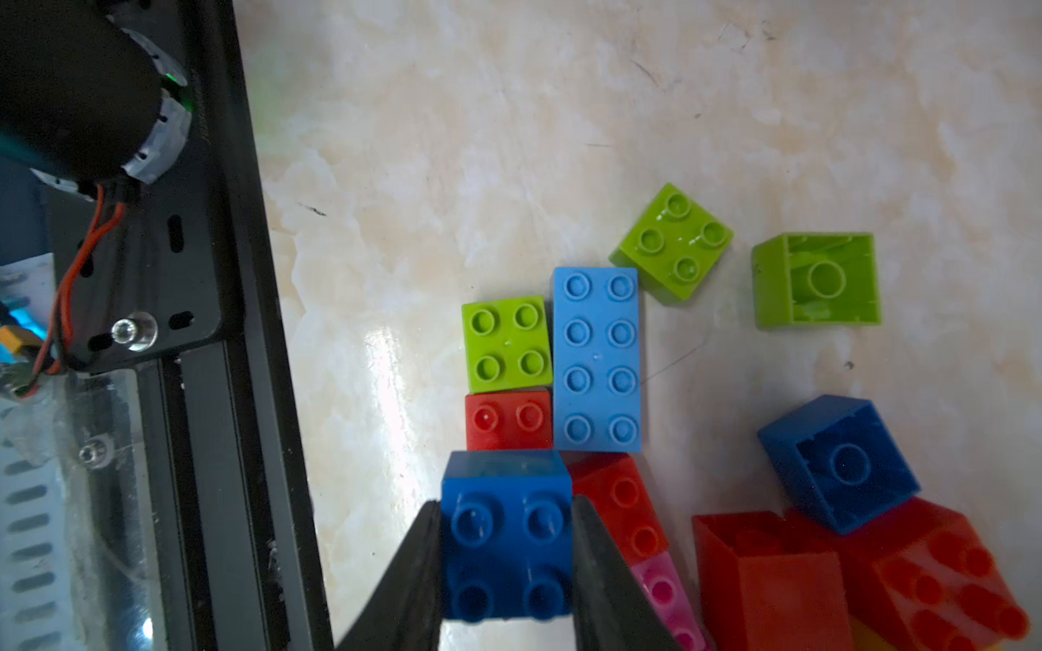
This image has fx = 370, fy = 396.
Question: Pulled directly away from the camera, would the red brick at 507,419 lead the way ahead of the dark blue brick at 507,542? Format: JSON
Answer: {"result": "yes"}

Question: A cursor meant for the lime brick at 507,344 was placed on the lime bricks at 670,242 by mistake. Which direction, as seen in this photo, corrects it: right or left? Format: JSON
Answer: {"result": "left"}

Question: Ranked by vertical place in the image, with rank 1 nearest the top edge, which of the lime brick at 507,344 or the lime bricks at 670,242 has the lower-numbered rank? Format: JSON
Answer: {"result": "the lime bricks"}

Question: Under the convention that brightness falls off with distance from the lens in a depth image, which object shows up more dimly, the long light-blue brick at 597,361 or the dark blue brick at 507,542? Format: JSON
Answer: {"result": "the long light-blue brick"}

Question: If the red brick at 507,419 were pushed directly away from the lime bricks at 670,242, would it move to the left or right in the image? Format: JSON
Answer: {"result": "left"}

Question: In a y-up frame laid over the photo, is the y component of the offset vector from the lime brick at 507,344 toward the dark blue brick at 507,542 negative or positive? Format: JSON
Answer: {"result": "negative"}

